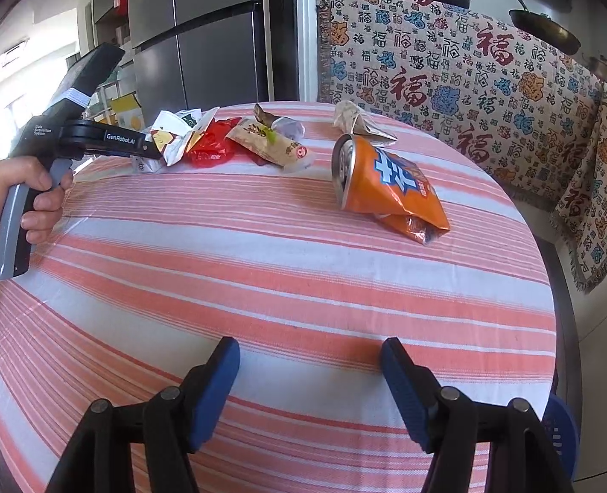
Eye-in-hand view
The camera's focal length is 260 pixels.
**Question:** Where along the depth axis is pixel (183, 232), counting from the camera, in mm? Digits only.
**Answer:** 197

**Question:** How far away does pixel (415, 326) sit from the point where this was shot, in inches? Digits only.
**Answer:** 5.3

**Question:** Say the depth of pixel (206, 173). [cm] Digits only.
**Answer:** 26.8

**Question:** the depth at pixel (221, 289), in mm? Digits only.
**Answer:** 157

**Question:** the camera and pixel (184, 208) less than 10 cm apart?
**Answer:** No

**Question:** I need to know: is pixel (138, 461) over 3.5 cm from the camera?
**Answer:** Yes

